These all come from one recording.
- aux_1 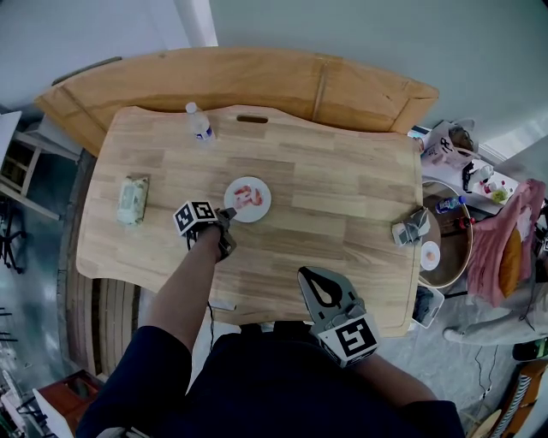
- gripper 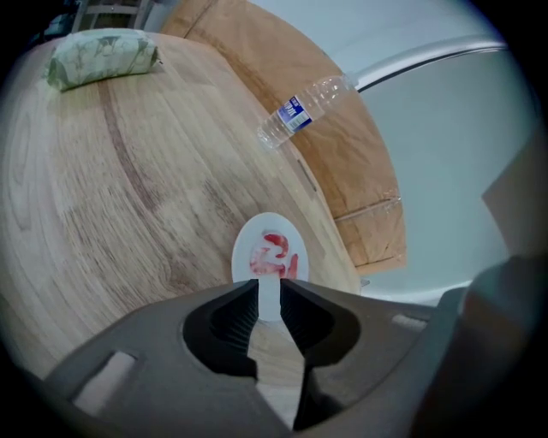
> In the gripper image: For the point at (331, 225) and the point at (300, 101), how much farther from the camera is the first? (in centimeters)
24.7 cm
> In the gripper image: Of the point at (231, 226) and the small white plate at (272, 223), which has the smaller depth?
The point at (231, 226)
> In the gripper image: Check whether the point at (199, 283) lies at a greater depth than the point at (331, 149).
Nope
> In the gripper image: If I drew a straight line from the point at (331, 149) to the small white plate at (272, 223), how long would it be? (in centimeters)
36.5 cm
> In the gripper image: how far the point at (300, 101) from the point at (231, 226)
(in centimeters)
24.9 cm
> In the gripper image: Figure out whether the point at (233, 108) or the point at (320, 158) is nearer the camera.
The point at (233, 108)
